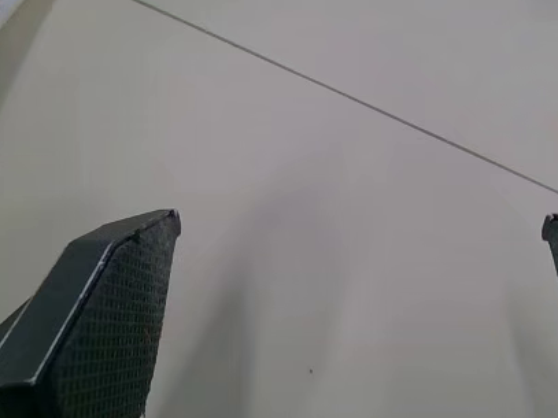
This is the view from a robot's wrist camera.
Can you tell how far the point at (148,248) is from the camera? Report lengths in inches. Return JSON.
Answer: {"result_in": 3.5}
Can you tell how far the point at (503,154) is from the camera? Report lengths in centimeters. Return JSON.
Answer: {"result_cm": 23.4}
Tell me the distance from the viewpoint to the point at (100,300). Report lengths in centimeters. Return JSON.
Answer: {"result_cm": 6.9}
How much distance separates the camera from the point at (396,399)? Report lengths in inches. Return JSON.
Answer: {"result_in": 5.1}
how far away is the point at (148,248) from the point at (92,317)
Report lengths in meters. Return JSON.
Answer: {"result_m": 0.022}
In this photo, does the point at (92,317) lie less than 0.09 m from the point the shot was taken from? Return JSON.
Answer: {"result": true}
